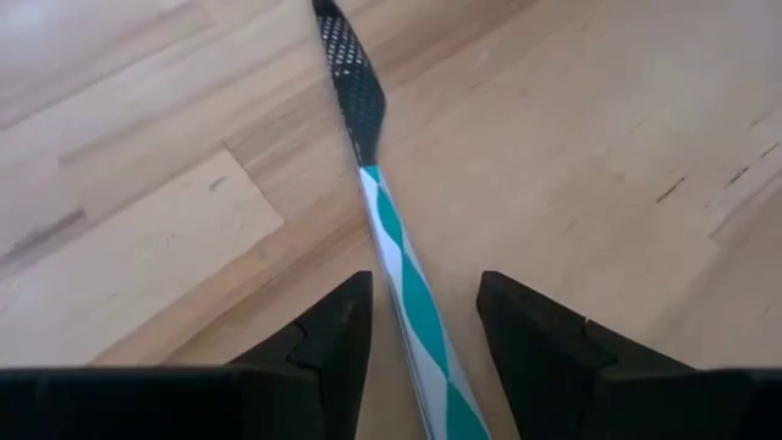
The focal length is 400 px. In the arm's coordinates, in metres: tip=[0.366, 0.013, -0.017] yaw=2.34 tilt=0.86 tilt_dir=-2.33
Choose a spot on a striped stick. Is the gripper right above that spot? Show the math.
Striped stick: pixel (397, 238)
Spot straight below the gripper: (430, 292)
Error right in the picture ~ -0.009 m
Error up in the picture ~ 0.008 m
Picture right, in the arm's axes = (cos(yaw), sin(yaw)) = (cos(2.34), sin(2.34)) = (-0.696, 0.718)
Picture up, in the arm's axes = (-sin(yaw), cos(yaw)) = (-0.718, -0.696)
Move = error right * picture right + error up * picture up = -0.009 * (-0.696, 0.718) + 0.008 * (-0.718, -0.696) = (0.001, -0.012) m
Goal = tip + move = (0.366, 0.013) + (0.001, -0.012) = (0.367, 0.001) m
Length of the move = sqrt(0.001**2 + (-0.012)**2) = 0.012 m
Lined up (within 0.02 m)? 0.012 < 0.02, so yes
